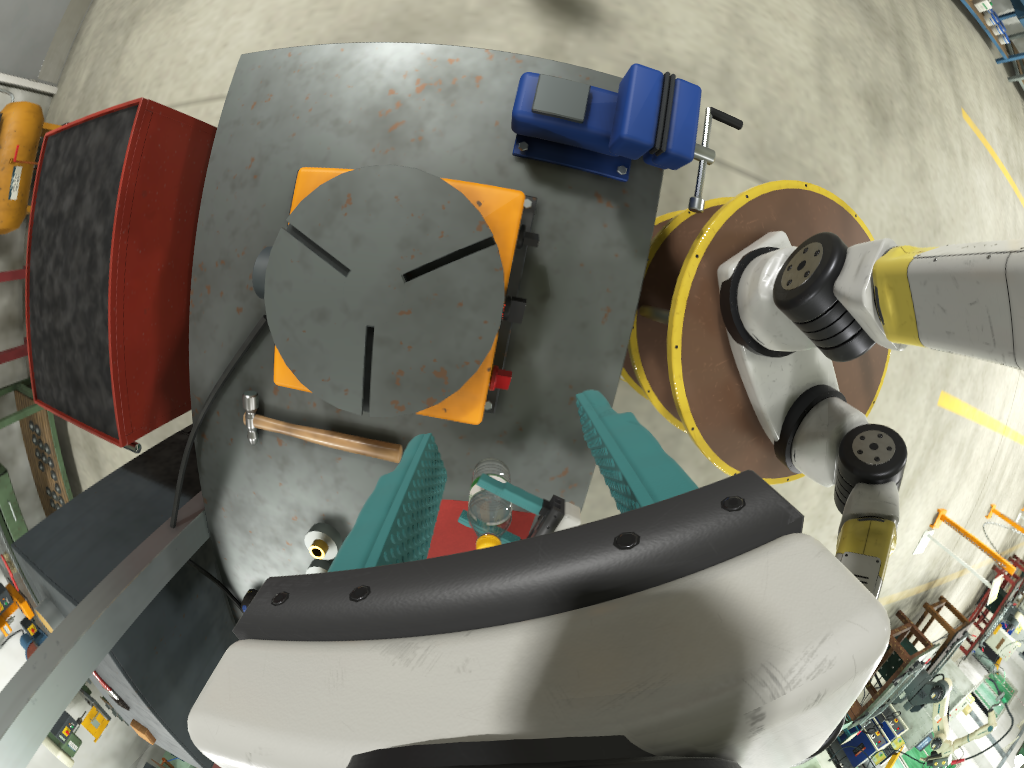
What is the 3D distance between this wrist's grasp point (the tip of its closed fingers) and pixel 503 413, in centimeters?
46.5

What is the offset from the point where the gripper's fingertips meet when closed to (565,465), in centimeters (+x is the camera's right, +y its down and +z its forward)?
(9.3, 11.5, 49.2)

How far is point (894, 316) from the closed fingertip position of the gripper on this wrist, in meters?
0.355

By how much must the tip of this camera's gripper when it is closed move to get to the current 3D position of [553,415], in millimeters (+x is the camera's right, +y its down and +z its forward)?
(69, 27, 467)

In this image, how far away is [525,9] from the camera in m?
1.119

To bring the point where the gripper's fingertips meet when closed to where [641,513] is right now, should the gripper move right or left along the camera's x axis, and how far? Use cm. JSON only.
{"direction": "right", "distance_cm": 2.5}

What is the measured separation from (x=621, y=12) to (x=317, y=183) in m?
1.618

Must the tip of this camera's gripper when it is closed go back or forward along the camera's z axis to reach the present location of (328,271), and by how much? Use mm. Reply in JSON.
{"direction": "forward", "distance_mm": 239}

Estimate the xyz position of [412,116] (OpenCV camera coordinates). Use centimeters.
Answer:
(-15.5, -41.6, 51.8)

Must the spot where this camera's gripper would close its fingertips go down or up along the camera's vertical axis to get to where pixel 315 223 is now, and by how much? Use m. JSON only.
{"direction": "up", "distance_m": 0.212}

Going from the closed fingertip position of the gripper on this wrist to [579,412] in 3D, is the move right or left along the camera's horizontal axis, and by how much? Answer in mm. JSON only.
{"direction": "right", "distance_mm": 31}

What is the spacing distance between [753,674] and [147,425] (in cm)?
100.4

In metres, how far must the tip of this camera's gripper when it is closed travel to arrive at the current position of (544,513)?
0.396

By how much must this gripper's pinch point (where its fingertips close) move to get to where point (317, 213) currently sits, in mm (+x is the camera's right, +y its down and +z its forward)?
(-226, -223, 220)

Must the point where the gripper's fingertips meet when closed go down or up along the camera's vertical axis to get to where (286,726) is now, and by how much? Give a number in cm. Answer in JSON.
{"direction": "down", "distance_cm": 2.4}

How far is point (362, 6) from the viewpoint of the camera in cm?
107.7

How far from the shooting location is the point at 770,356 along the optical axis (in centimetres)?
51.9

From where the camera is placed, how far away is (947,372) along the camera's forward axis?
1.585 meters

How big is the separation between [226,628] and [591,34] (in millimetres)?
2541

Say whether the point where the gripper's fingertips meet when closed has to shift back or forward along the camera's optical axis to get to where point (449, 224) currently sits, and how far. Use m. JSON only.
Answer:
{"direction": "forward", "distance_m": 0.231}
